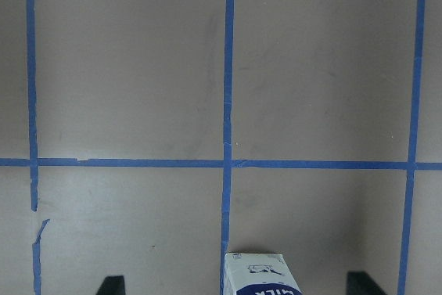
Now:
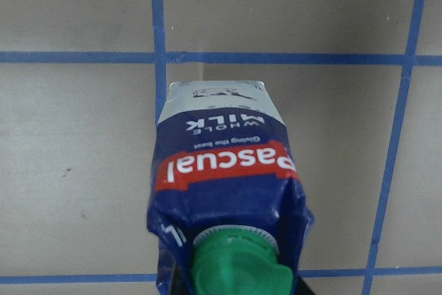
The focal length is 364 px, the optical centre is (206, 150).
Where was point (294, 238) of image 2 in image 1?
moved
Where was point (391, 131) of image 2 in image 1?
[403, 219]
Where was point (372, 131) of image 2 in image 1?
[388, 218]
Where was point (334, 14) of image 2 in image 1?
[353, 134]
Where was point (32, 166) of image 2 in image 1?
[126, 243]
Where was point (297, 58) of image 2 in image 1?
[327, 164]
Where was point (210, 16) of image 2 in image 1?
[264, 136]
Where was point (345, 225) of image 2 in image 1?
out of view
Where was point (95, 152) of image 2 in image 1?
[175, 232]
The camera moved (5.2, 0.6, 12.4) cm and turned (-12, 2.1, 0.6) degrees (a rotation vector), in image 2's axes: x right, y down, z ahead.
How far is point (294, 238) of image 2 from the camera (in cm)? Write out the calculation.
In image 1: it moved, so can't triangulate
Depth ~ 12.6 cm
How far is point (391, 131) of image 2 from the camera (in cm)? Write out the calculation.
In image 1: (403, 219)
Lens distortion: small
With the camera's turn undone = (403, 219) rotated by (12, -2.1, -0.6) degrees = (383, 139)
Shift in x = 383 - 391 = -8 px, too small to triangulate
Depth ~ 37.1 cm
